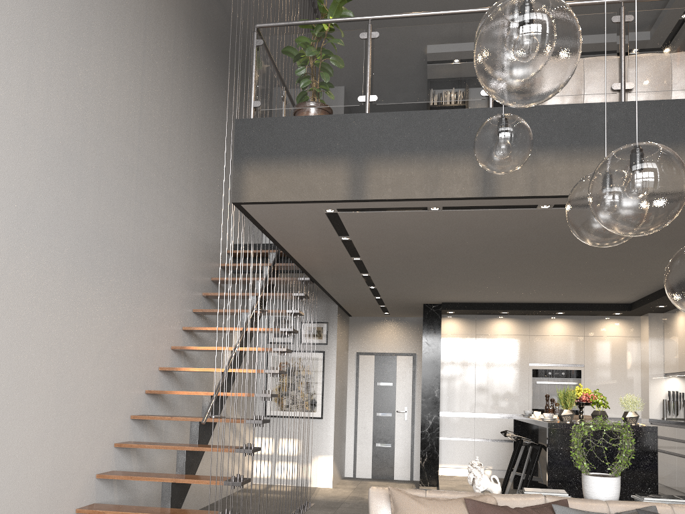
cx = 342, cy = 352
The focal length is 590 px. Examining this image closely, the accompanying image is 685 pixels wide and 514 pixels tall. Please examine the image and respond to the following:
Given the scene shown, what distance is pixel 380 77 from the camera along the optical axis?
405cm

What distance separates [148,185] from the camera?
17.5 feet

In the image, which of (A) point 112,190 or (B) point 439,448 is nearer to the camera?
(A) point 112,190

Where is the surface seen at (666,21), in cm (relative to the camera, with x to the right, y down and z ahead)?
(209, -214, 378)

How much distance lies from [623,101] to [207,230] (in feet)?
14.7

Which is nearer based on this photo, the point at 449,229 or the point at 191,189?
the point at 449,229

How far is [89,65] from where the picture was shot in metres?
4.39

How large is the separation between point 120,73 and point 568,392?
4688mm

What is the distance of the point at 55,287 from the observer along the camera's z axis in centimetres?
404

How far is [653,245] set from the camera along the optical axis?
4828 mm

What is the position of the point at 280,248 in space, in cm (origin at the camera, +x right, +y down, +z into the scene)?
(-56, -94, 532)

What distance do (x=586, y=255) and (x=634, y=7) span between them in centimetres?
375

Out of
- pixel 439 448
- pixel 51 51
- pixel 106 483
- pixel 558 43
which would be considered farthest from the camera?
pixel 439 448

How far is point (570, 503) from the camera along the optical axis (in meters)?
3.18

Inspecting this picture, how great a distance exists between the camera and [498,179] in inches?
149

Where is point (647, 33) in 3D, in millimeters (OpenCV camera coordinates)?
(1976, -2069, 3797)

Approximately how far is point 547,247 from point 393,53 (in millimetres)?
2070

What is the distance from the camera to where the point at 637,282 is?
6308 mm

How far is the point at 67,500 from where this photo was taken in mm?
4214

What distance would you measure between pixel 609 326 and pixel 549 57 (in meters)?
7.62

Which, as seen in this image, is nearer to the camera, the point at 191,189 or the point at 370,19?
the point at 370,19

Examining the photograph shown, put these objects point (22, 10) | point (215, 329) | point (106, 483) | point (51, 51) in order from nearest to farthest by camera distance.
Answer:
1. point (22, 10)
2. point (51, 51)
3. point (106, 483)
4. point (215, 329)

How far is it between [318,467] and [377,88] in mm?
5665
